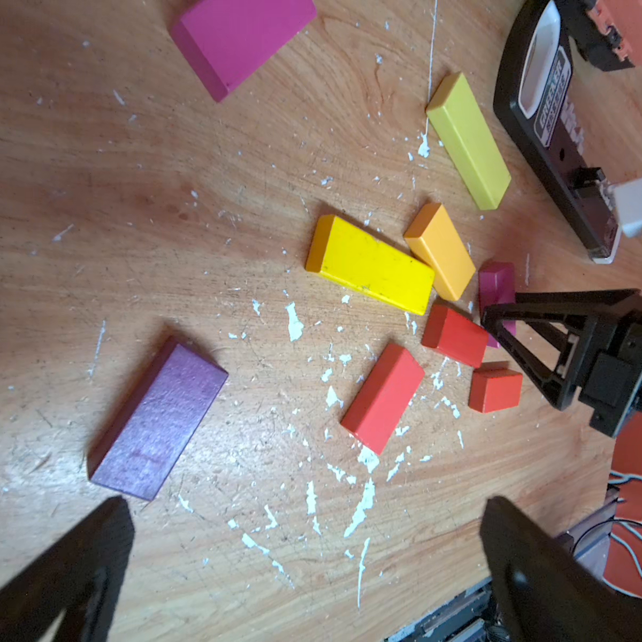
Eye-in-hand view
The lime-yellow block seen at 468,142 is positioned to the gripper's right.
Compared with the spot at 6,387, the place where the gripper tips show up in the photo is lower.
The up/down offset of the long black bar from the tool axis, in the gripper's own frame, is 7.2 centimetres up.
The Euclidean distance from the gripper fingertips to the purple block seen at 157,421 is 8.1 centimetres.
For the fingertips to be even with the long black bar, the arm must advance 25.6 centimetres.
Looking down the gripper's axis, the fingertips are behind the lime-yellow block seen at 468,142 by 19.6 centimetres.
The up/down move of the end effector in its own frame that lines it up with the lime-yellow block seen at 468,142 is 7.4 centimetres up.
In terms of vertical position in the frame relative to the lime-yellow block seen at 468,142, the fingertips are further down.
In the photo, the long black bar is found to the right of the gripper.
